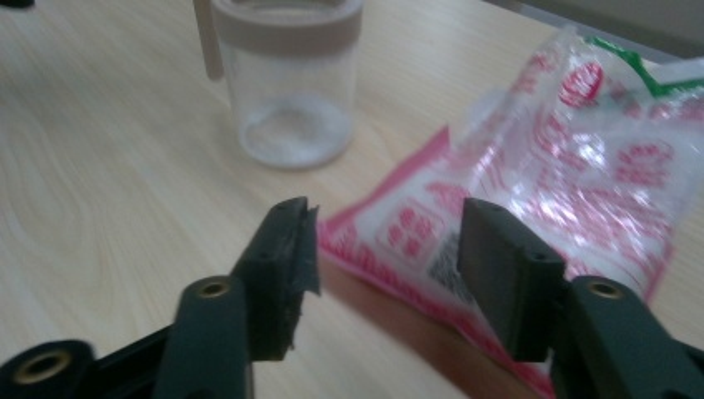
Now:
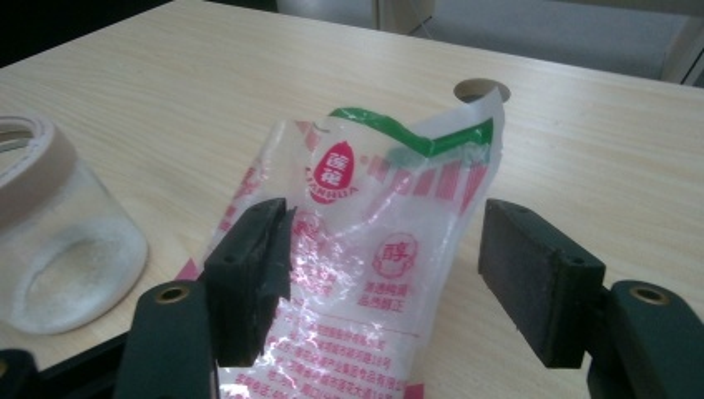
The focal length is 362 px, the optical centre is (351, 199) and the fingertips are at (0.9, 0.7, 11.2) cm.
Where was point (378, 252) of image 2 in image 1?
[623, 150]
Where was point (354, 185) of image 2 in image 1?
[597, 99]
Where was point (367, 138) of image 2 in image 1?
[615, 65]
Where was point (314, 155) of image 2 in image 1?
[573, 65]
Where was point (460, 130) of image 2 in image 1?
[690, 79]
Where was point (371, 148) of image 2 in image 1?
[616, 74]
